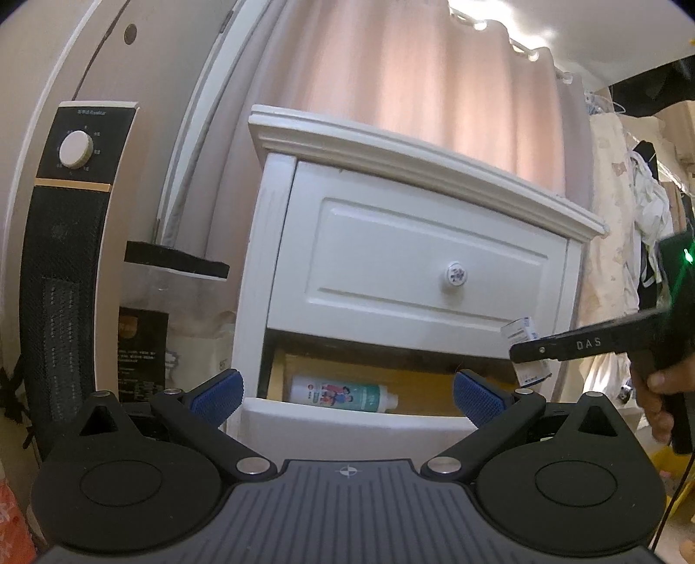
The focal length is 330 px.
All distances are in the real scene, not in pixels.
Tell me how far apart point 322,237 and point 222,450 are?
29.4cm

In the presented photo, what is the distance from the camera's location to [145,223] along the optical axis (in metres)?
0.693

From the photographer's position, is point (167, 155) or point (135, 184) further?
point (167, 155)

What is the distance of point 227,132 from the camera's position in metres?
0.697

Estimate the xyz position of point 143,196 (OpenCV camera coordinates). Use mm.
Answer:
(-489, -235, 644)

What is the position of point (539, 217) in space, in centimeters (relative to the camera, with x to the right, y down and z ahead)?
(25.5, -10.2, 36.9)

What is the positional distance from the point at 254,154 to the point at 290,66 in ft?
1.084

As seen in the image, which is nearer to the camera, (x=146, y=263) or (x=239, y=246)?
(x=146, y=263)

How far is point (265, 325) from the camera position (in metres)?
0.337

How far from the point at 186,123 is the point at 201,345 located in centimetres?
65.2

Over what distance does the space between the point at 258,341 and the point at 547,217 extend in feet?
1.299

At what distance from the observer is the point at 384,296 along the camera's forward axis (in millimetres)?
358

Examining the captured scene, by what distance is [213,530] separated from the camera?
4.0 centimetres

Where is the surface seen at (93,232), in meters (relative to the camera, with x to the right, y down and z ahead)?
(-0.238, -0.058, 0.233)

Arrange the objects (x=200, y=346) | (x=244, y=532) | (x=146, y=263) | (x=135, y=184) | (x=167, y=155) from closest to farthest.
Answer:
1. (x=244, y=532)
2. (x=135, y=184)
3. (x=146, y=263)
4. (x=200, y=346)
5. (x=167, y=155)

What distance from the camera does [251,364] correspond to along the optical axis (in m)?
0.336

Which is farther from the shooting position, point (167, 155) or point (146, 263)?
point (167, 155)

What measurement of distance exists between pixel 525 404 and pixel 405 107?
934 mm

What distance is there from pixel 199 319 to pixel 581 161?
1.269m

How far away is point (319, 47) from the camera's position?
77.2 cm

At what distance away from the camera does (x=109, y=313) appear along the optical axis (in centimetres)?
28.2

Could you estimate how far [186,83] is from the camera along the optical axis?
0.672 meters

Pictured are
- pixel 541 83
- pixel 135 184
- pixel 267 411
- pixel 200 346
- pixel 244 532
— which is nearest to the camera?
pixel 244 532
